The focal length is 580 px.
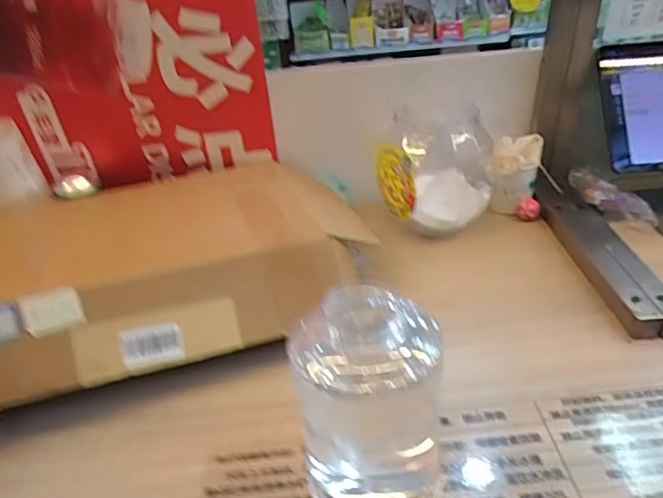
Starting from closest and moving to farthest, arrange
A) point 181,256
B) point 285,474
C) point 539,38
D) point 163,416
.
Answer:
point 285,474, point 163,416, point 181,256, point 539,38

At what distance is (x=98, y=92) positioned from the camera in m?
0.717

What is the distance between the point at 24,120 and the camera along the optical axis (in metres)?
0.732

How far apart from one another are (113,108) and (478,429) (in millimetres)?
572

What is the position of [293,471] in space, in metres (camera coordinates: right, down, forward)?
(-0.030, 0.174, 0.449)

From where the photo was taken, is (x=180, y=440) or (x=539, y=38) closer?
(x=180, y=440)

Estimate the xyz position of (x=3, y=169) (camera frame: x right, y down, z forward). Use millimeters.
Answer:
(-388, -93, 694)

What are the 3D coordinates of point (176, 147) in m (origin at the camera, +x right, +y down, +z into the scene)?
(-0.203, -0.133, 0.764)

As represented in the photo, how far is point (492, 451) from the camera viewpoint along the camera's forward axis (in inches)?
17.55

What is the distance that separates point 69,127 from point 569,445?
670 millimetres

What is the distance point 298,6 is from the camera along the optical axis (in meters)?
2.454

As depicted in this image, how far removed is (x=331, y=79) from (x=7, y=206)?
0.404m

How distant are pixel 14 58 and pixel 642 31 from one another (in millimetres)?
746

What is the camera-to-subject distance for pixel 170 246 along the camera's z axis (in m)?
0.650

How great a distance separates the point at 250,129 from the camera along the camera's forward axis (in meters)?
0.749

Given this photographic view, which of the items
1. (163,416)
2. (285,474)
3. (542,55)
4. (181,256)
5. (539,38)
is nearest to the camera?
(285,474)

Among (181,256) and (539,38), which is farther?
(539,38)

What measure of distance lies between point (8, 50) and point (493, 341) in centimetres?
63.1

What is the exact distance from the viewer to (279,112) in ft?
2.309

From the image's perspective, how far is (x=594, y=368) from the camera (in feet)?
1.672

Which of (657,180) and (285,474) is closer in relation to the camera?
(285,474)

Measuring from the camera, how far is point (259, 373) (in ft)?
1.738

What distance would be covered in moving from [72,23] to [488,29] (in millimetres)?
2122
